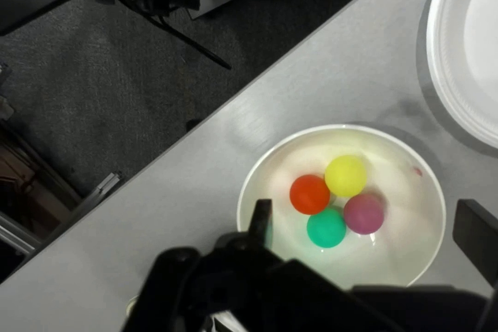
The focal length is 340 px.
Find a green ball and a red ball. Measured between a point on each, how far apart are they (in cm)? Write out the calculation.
Green ball: pixel (326, 226), depth ≈ 32.6 cm
Red ball: pixel (310, 192), depth ≈ 31.8 cm
Difference across the image ≈ 3.7 cm
Depth difference = 32.6 - 31.8 = 0.8 cm
Straight-line distance = sqrt(difference across the image^2 + depth difference^2) = sqrt(3.7^2 + 0.8^2) = 3.8 cm
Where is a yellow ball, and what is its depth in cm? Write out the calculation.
Pixel: (345, 175)
Opposite edges: (324, 176), (366, 176)
Span in the image = 366 - 324 = 42 px
Real span ≈ 3.8 cm
Depth = focal length * real span / span in the image = 340 * 3.8 / 42 = 30.8 cm
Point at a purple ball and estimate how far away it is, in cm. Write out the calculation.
Pixel: (363, 208)
Opposite edges: (363, 193), (363, 234)
Span in the image = 234 - 193 = 41 px
Real span ≈ 3.9 cm
Depth = focal length * real span / span in the image = 340 * 3.9 / 41 = 32.3 cm
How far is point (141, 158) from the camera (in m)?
1.206
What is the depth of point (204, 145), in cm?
35.4
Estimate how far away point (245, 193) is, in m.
0.288
